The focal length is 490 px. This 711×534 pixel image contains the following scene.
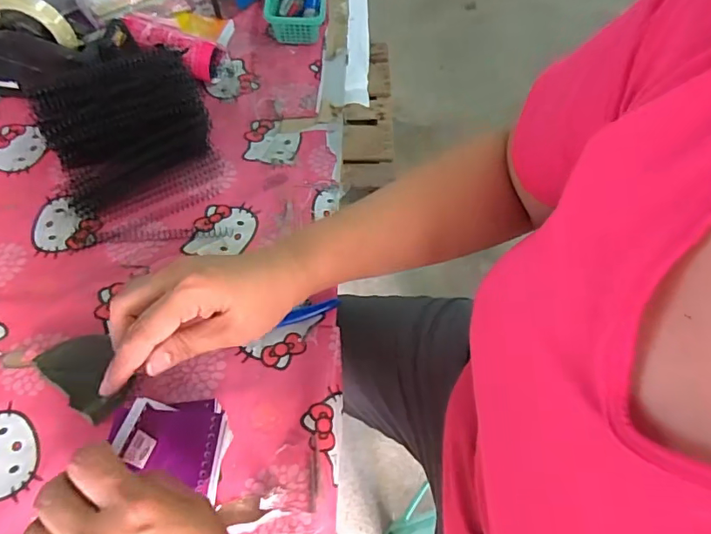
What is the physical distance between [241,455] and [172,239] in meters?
0.253

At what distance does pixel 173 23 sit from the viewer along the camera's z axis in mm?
719

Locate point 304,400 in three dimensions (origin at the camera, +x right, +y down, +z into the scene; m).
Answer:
(-0.048, 0.128, 0.481)

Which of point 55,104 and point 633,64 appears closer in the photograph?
point 633,64

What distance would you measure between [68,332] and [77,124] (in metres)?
0.235

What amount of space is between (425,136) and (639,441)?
4.976 ft

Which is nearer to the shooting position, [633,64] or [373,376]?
[633,64]

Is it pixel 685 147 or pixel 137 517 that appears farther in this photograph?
pixel 137 517

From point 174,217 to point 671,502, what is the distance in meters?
0.544

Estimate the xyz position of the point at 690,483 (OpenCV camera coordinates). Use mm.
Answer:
(118, 76, 170)

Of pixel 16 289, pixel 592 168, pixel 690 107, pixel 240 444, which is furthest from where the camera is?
pixel 16 289

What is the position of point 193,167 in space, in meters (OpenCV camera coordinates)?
(-0.198, -0.124, 0.615)

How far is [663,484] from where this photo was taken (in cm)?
17.8

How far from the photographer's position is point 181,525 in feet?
0.822

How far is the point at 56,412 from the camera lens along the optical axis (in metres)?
0.471

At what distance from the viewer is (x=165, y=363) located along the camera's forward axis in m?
0.333

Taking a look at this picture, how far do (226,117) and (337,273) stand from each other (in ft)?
1.300

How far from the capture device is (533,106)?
0.351 m

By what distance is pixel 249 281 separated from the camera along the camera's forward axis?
0.336 metres

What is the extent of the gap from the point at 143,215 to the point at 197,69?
23.9 centimetres

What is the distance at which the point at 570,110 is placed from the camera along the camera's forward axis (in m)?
0.307

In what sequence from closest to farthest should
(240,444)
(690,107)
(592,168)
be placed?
(690,107) < (592,168) < (240,444)

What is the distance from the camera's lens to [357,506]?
107.0 cm
